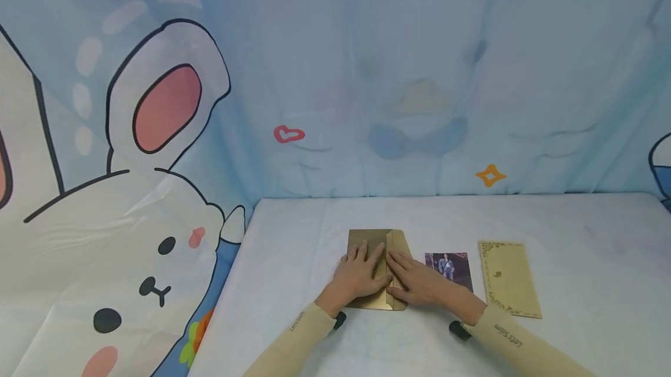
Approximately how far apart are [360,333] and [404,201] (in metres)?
0.392

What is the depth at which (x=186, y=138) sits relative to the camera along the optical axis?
1.799ft

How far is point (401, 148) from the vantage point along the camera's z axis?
25.90 inches

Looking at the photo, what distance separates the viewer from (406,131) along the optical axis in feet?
2.028

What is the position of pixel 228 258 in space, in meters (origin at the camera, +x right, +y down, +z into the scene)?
(-0.274, 0.200, 0.720)

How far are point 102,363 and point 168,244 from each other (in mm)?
214

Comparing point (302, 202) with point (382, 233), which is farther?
point (302, 202)

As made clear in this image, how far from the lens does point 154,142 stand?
488 mm

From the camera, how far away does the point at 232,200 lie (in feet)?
2.623

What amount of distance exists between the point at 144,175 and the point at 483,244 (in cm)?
69.8

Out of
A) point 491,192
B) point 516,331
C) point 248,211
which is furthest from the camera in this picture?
point 248,211

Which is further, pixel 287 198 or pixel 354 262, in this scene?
pixel 287 198

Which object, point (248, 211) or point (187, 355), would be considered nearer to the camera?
point (187, 355)

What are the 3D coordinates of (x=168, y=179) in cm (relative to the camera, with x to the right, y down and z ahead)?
(-30.2, -1.7, 51.1)

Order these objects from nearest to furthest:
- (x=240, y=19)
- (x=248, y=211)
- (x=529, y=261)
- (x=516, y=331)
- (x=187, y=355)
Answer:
(x=516, y=331) < (x=240, y=19) < (x=187, y=355) < (x=529, y=261) < (x=248, y=211)

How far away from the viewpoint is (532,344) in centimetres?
40.5

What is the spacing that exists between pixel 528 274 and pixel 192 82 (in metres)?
0.787

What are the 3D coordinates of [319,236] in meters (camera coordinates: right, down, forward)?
(-0.043, 0.141, 0.753)

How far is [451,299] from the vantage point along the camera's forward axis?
50.4 cm

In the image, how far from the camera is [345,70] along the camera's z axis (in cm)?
53.1

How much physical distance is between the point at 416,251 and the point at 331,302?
264 mm

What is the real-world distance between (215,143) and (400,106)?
429 millimetres

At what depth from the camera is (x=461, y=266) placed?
633 mm
